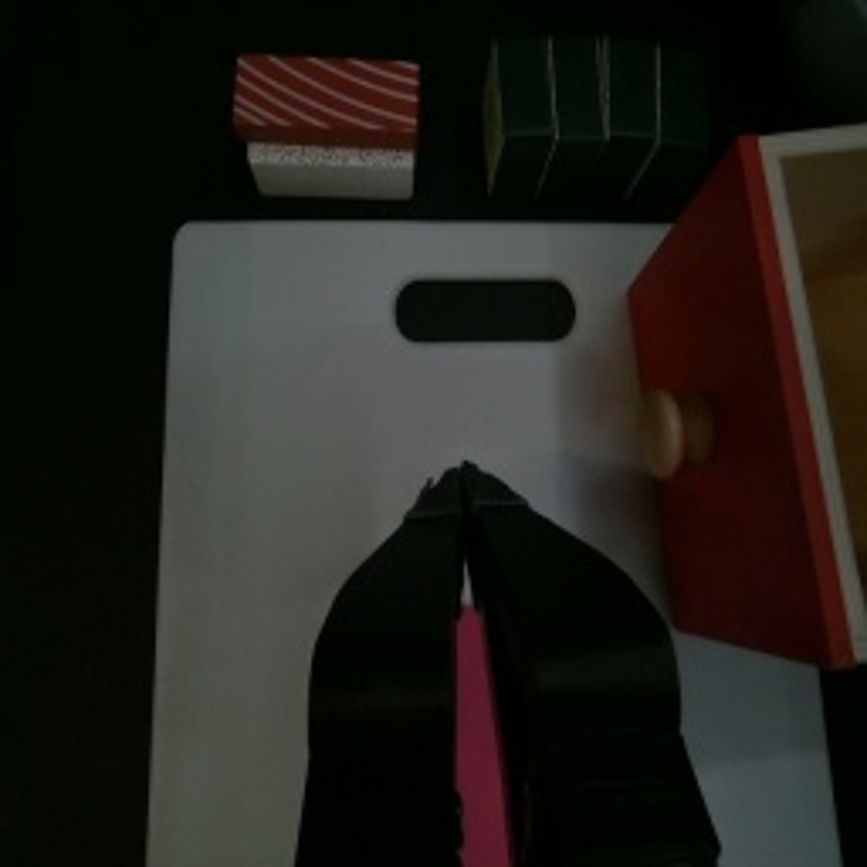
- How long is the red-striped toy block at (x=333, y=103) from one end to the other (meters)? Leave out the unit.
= 0.072
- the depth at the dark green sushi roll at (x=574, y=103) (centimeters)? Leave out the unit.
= 21.5
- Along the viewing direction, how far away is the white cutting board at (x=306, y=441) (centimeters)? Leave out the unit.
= 22.1
